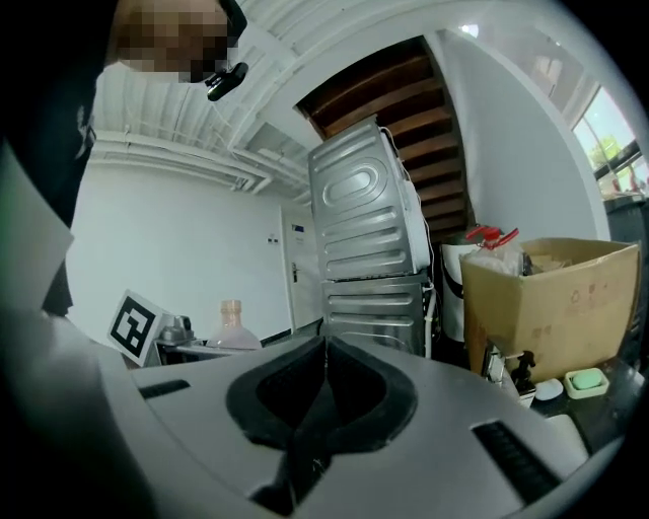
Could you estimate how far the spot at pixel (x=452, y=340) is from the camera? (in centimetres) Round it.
It's 90 cm away.
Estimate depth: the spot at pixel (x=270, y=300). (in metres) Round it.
It's 2.11 m away.
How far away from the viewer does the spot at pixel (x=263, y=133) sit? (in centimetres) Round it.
The camera is 140 cm from the spot at pixel (x=263, y=133).
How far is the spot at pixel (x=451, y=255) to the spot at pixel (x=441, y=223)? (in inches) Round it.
45 in
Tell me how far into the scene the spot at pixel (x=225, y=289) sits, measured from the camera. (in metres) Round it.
Close to 1.67 m.
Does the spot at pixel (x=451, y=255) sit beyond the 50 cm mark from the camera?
Yes
